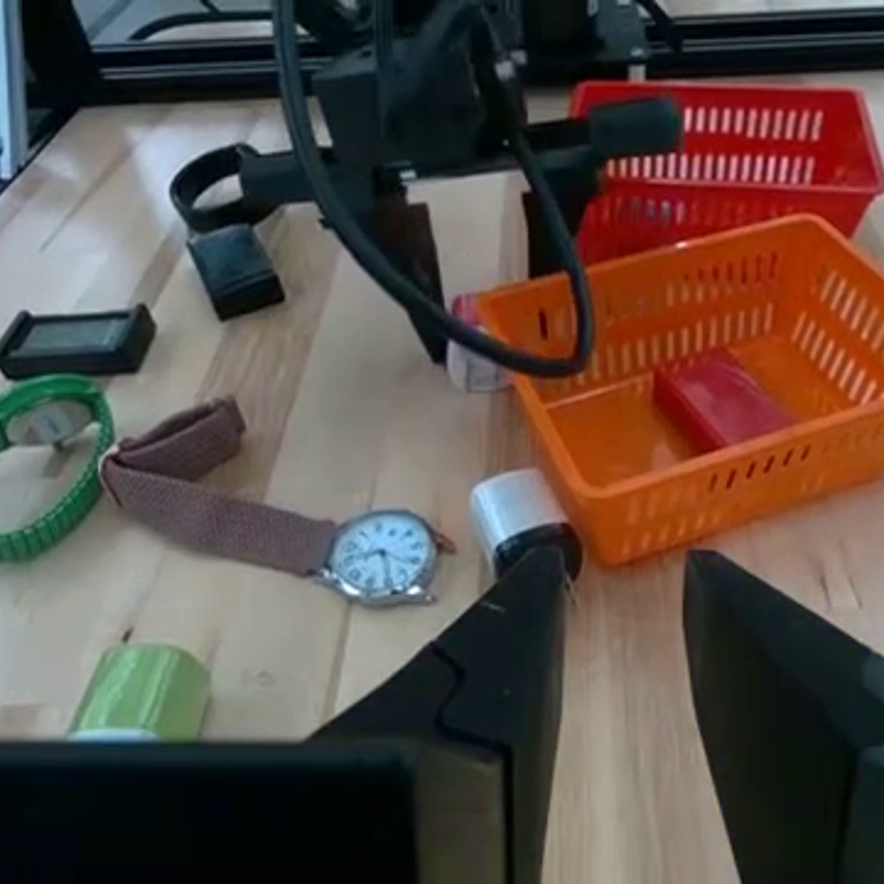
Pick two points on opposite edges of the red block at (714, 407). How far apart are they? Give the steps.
Actual span ~ 3.9 cm
Edges: (684, 438), (749, 374)
Apparent span = sqrt((749 - 684)**2 + (438 - 374)**2) = 91 px
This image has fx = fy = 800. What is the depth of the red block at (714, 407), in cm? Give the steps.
Distance from the camera = focal length * actual span / apparent span = 800 * 3.9 / 91 = 34.3 cm
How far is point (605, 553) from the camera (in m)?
0.273
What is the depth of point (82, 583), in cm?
29.1
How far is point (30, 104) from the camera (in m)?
0.565
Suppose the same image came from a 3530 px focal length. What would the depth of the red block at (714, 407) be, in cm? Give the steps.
Distance from the camera = focal length * actual span / apparent span = 3530 * 3.9 / 91 = 151.3 cm
